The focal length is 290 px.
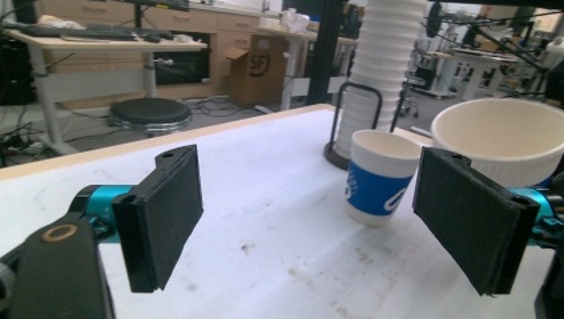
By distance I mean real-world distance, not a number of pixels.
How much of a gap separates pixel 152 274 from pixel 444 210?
83mm

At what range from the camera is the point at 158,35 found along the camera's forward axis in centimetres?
159.2

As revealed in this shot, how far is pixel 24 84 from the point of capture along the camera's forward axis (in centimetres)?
199.9

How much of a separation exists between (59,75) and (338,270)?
185.8cm

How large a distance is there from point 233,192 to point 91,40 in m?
1.283

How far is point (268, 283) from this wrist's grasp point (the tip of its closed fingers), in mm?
161

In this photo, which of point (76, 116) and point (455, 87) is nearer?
point (76, 116)

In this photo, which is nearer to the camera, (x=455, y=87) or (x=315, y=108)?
(x=315, y=108)

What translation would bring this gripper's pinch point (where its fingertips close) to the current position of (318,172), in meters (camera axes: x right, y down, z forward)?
(0.045, 0.012, 0.320)

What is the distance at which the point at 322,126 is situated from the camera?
62.0 centimetres

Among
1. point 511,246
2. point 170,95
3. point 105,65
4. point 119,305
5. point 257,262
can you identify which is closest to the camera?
point 511,246

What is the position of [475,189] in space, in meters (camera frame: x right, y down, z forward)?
(0.050, 0.008, 0.074)

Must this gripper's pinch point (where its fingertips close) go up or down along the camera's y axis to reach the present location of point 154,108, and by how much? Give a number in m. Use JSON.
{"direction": "up", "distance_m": 0.226}

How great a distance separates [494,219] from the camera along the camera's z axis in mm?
67

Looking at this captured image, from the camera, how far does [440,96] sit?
446.6cm

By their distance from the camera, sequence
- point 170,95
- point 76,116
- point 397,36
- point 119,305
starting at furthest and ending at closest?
1. point 170,95
2. point 76,116
3. point 397,36
4. point 119,305

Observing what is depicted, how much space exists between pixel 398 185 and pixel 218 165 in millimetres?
240

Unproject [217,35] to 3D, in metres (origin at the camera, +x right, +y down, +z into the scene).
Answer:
(-0.630, -1.205, 2.791)

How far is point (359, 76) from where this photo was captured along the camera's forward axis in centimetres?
41.5

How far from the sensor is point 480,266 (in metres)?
0.071

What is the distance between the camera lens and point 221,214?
0.315 m

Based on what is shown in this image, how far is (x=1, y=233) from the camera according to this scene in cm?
25.4

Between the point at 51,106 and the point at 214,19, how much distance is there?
170.3cm

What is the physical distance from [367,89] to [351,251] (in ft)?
0.746

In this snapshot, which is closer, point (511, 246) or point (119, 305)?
point (511, 246)

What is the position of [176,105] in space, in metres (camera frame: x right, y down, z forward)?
(-0.480, -0.243, 1.304)

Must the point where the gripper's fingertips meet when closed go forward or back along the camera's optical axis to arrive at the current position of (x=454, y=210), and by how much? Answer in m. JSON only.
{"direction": "back", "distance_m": 0.031}
